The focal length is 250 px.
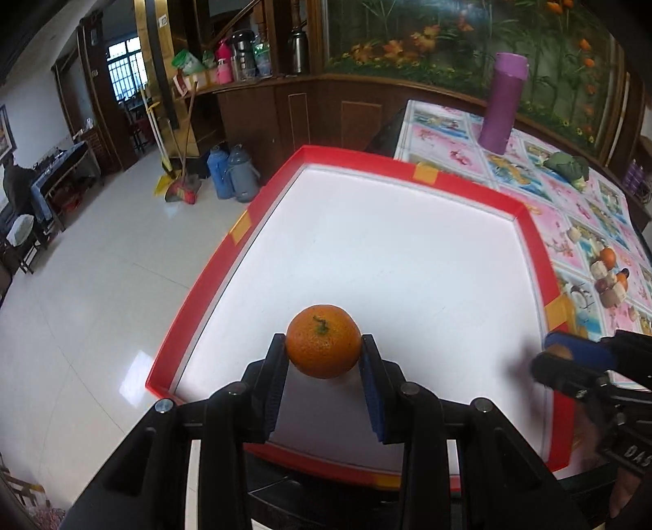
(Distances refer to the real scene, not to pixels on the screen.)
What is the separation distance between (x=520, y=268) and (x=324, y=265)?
7.30 inches

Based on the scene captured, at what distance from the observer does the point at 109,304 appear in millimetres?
1071

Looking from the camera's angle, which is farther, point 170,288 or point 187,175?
point 187,175

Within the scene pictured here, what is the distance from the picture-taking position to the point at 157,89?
46.65 inches

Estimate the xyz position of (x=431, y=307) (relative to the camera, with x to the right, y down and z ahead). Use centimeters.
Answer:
(7.3, 2.2, 15.9)

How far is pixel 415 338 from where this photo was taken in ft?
0.476

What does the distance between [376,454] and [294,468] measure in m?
0.044

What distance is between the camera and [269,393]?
0.074 metres

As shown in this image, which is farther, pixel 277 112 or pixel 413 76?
pixel 277 112

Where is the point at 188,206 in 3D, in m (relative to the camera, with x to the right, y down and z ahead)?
(-0.961, -0.496, 1.563)

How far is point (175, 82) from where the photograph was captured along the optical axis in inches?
43.01

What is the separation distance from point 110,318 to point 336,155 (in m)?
1.485

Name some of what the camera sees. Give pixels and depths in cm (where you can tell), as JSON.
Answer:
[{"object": "orange mandarin", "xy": [323, 347], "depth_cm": 9.9}, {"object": "green vegetable", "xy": [567, 166]}, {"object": "tiled floor", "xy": [82, 285]}, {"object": "purple flask", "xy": [502, 104], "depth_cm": 28.6}, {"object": "red-rimmed white tray", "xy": [245, 222], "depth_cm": 17.6}]

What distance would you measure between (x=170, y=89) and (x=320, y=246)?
1.931 meters

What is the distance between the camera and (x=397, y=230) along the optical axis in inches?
8.00

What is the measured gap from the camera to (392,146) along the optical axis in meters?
0.323

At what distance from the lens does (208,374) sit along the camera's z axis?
13.0 centimetres

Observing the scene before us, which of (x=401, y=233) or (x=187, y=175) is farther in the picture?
(x=187, y=175)
